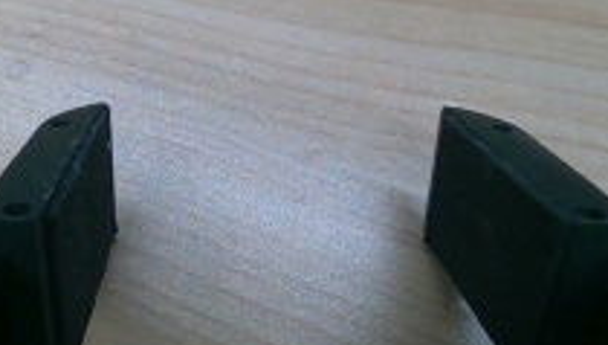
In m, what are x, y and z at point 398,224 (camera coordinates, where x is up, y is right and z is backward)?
(-0.009, 0.017, -0.120)

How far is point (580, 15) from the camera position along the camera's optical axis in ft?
0.48

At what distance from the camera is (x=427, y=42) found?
5.48 inches

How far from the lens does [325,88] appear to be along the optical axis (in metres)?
0.13

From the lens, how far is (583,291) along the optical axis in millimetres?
72

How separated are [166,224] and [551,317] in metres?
0.07

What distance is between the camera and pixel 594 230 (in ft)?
0.23

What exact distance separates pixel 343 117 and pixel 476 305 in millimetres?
51

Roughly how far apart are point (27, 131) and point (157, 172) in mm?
27

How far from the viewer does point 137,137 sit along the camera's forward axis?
120 mm

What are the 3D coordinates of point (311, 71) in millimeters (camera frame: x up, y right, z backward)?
(21, 1, -132)

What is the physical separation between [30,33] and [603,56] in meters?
0.12

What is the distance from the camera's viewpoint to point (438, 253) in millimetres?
114

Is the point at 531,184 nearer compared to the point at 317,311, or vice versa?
the point at 531,184

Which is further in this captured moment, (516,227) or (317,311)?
(317,311)

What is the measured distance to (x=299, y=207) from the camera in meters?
0.12

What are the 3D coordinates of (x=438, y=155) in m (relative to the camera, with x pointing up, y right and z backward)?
(0.003, 0.020, -0.097)

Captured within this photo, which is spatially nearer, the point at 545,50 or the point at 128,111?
the point at 128,111

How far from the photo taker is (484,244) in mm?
85

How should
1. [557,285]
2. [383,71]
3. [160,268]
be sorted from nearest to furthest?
[557,285] → [160,268] → [383,71]

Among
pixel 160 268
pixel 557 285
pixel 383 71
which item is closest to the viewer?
pixel 557 285

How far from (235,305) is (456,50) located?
73mm

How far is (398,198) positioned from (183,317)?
0.04 m
